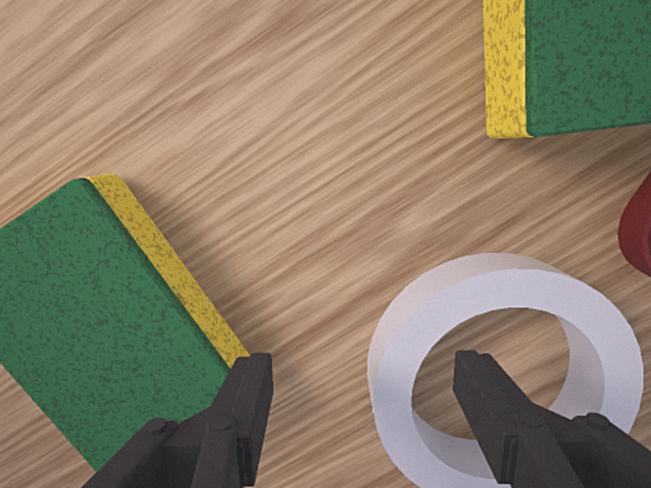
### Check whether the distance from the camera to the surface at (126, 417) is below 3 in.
no

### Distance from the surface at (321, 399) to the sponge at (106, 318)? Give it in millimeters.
My estimate is 98 mm.

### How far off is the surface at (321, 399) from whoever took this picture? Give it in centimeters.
Looks like 19.1 cm.

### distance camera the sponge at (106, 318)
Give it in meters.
0.152 m from the camera.

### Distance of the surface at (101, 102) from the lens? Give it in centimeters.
I'd say 16.2 cm.

